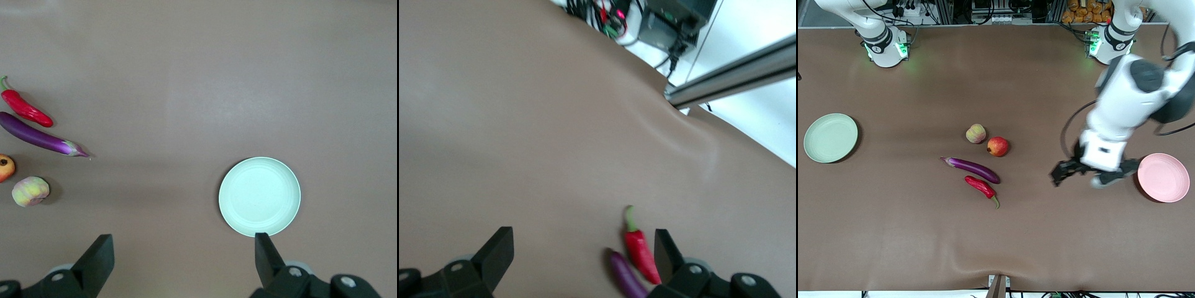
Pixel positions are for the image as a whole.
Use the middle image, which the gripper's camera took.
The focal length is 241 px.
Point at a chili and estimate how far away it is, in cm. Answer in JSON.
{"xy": [642, 257], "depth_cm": 47.7}
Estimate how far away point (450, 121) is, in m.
0.412
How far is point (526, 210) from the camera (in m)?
0.445
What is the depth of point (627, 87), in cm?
51.0
